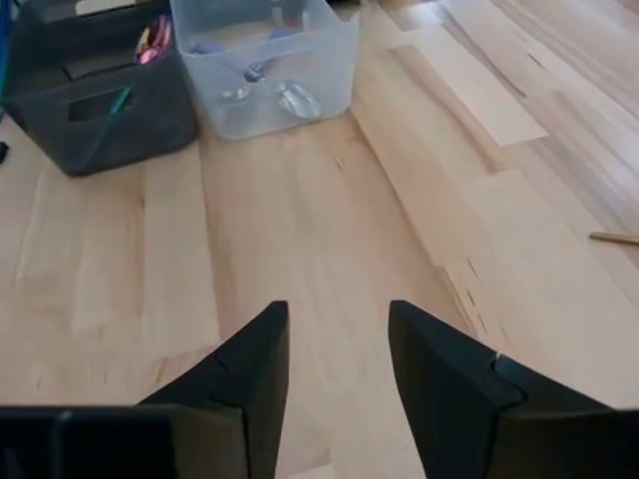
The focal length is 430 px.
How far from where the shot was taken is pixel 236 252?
0.965 feet

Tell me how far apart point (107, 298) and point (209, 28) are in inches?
13.64

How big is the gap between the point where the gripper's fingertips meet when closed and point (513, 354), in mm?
166

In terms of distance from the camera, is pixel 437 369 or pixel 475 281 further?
pixel 475 281

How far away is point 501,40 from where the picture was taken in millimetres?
447

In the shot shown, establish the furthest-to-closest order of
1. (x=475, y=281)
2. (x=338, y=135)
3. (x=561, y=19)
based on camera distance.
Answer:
(x=561, y=19) → (x=338, y=135) → (x=475, y=281)

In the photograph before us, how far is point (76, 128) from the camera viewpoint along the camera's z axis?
312 millimetres

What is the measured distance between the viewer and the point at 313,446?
0.213 metres

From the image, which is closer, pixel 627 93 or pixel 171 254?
pixel 171 254

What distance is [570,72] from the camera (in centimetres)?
40.2

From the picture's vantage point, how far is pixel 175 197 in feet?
1.093

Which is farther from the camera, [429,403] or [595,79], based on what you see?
[595,79]

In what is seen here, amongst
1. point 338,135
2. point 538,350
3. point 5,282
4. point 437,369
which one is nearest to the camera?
point 437,369

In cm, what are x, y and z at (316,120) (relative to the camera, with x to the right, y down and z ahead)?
(-0.3, -10.5, 38.1)

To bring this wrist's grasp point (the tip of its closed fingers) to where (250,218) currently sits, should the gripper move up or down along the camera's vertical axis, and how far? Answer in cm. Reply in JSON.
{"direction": "up", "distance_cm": 3.4}

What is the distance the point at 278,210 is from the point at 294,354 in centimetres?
11.3

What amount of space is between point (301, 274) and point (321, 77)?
170 mm

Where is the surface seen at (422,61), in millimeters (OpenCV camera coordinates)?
(102, -177, 431)

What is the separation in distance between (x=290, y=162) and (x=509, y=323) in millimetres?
199

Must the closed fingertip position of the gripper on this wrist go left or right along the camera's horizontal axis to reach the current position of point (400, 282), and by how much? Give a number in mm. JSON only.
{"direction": "right", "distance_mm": 43}

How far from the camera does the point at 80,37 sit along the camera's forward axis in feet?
1.449

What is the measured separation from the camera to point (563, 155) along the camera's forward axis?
33.2 centimetres

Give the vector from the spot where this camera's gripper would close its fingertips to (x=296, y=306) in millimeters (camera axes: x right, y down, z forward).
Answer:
(-21, 22, 155)

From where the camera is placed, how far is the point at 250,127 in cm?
36.3

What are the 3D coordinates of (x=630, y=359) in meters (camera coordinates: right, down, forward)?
(0.164, 0.064, 0.230)

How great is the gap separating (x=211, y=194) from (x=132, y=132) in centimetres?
8.0

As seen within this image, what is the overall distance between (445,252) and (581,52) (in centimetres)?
29.0
